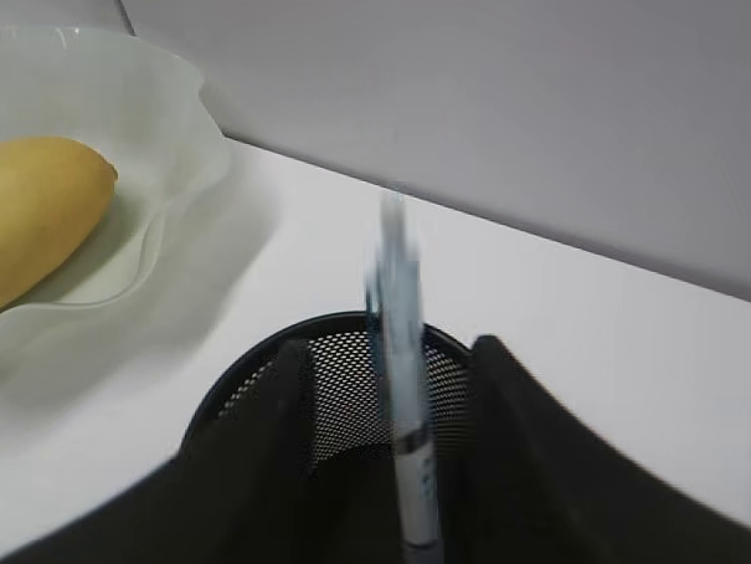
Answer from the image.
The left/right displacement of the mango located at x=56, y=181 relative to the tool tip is 14.9 centimeters to the left.
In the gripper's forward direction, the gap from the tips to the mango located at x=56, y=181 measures 17.1 centimeters.
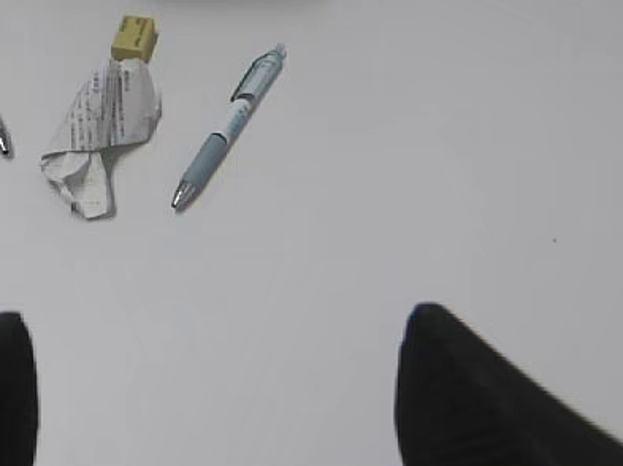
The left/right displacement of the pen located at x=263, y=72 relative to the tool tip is 3.2 centimeters to the right.
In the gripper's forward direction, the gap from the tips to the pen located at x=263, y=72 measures 36.7 centimeters.
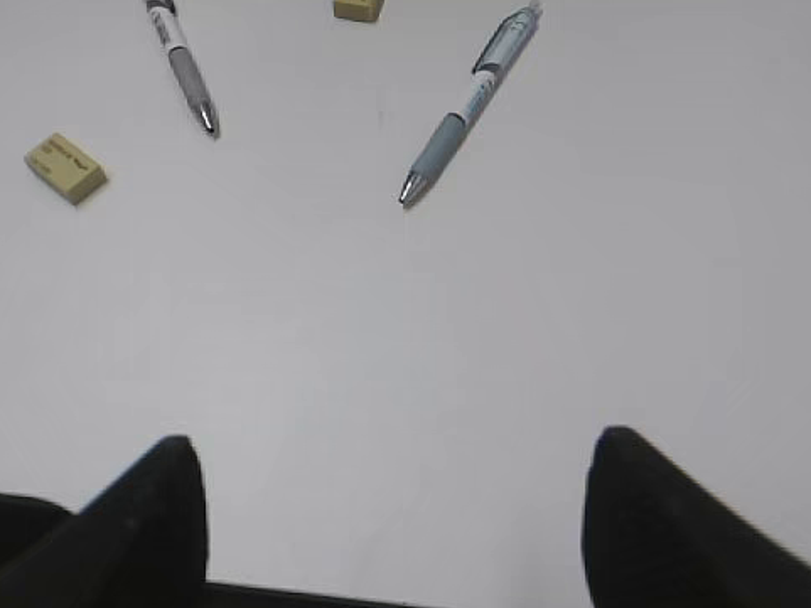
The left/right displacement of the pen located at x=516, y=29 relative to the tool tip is 6.8 centimeters to the right.
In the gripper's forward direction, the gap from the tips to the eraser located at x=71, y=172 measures 28.6 centimeters.
